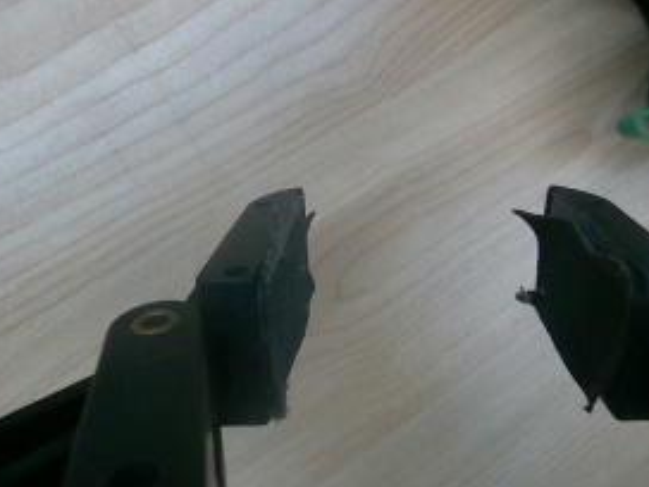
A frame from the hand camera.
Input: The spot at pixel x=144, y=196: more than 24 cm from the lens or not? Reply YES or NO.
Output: NO
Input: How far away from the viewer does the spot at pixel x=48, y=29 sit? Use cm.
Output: 17.2 cm
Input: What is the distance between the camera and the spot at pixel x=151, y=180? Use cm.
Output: 17.0 cm
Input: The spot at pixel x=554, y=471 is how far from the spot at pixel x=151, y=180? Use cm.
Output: 16.3 cm
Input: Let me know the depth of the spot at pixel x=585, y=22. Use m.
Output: 0.174 m
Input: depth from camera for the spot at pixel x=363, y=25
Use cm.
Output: 17.4 cm
